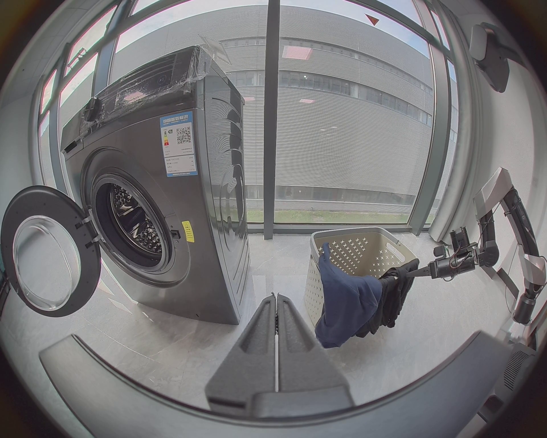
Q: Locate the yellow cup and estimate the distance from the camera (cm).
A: no yellow cup visible
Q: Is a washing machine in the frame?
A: yes
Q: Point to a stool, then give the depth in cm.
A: no stool in view
